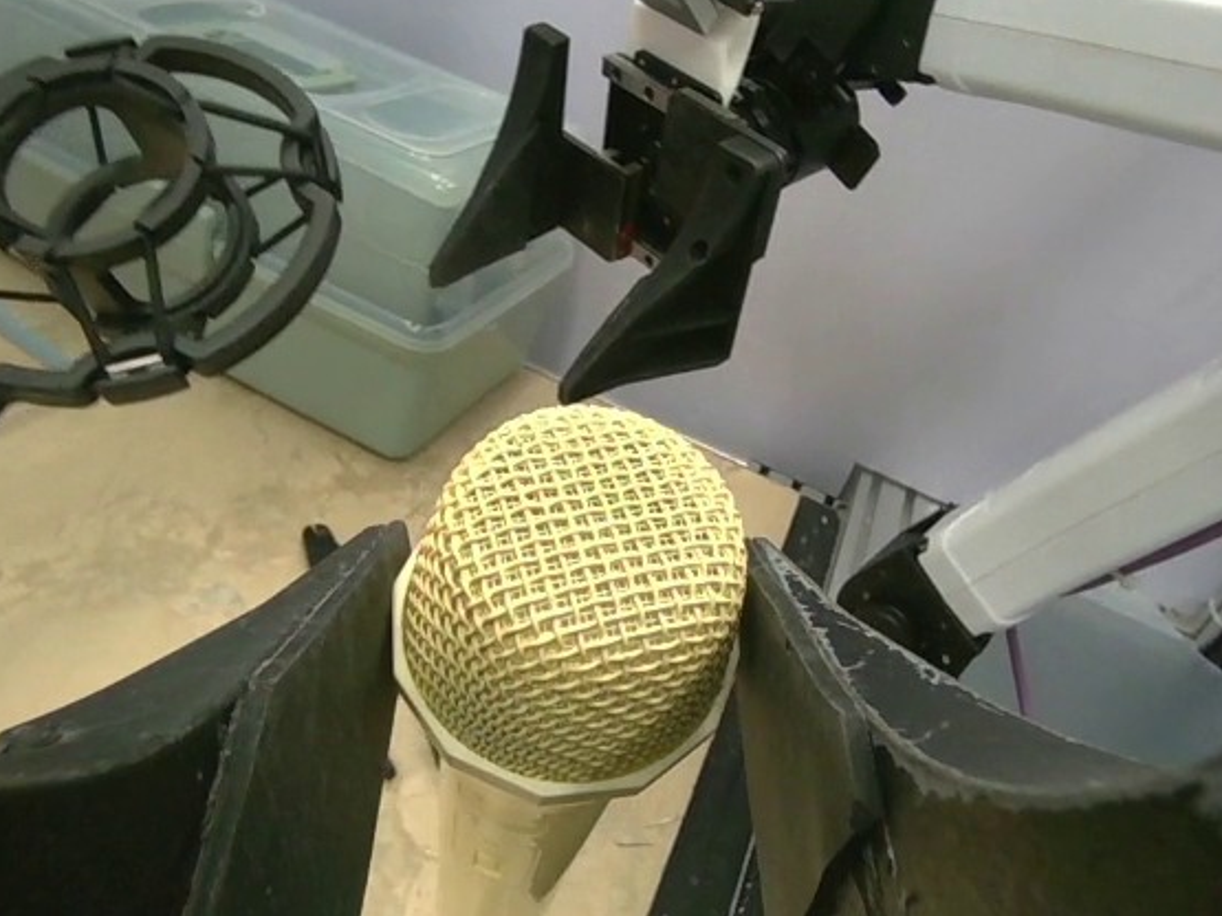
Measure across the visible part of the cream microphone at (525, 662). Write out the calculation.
Physical size ≈ 4.4 cm
Endpoints: (395, 662), (734, 662)
Apparent size = 734 − 395 = 339 px
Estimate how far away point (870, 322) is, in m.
0.751
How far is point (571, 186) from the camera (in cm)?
45.0
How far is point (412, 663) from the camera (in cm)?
12.1
